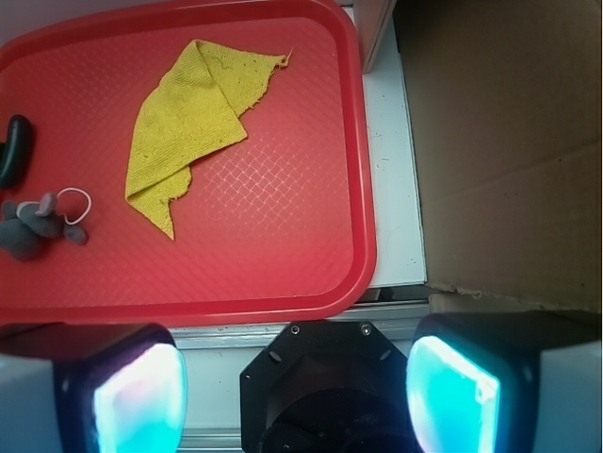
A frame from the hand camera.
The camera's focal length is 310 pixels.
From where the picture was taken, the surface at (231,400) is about 0.296 m away.
